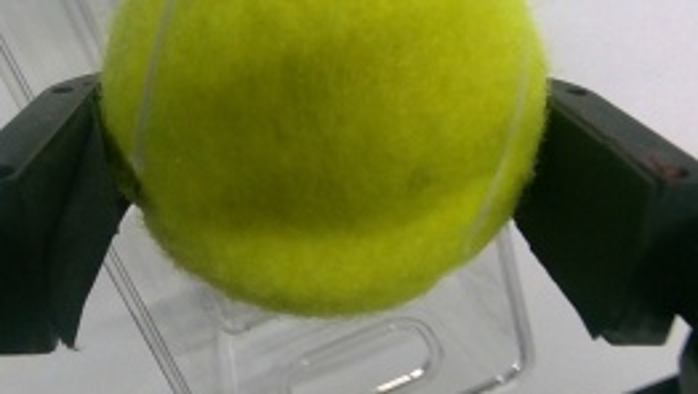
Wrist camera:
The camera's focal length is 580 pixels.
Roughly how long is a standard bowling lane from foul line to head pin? About 18 metres (60 feet)
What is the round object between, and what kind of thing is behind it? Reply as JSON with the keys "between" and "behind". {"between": "two dark gripper fingers", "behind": "clear plastic item"}
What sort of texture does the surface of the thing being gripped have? Fuzzy, felt-like
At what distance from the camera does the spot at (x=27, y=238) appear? about 0.071 meters
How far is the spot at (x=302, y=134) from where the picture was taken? about 0.082 meters
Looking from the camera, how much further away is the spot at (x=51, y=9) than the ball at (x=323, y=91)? about 0.083 meters
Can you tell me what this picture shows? A yellow-green tennis ball is held between two dark gripper fingers, with clear plastic and a pale surface behind it.
